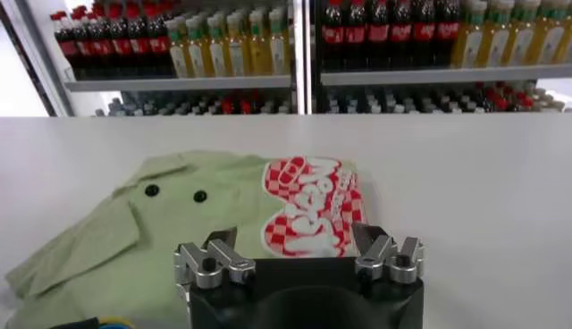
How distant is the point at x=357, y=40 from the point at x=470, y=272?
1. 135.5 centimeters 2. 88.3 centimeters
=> 2
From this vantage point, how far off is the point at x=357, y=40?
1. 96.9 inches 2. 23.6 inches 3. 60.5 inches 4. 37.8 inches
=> 4
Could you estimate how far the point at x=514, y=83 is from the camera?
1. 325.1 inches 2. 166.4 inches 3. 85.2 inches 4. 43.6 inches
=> 4
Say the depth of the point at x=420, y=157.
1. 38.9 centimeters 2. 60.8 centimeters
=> 1
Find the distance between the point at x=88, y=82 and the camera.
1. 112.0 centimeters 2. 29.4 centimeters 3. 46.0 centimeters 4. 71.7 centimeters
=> 1
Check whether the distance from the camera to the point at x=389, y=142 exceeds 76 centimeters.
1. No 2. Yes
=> 1
